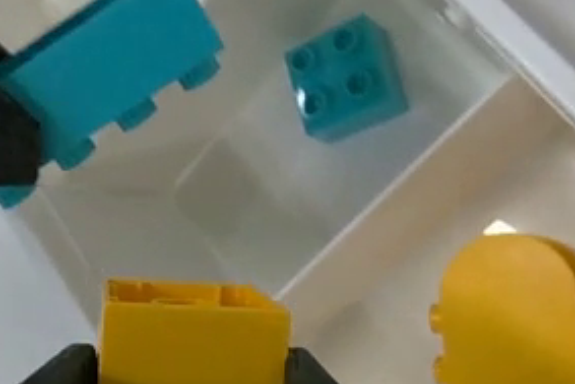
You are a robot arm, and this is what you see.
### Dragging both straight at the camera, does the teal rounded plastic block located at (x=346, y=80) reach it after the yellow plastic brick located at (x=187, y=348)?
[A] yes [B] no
[A]

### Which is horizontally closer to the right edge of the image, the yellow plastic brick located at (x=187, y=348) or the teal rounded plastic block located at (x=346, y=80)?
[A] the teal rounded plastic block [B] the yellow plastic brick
[A]

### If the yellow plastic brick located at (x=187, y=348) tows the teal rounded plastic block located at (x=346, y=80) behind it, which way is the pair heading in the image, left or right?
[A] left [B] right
[A]

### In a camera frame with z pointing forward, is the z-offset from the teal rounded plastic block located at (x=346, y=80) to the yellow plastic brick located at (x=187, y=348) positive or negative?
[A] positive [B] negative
[B]

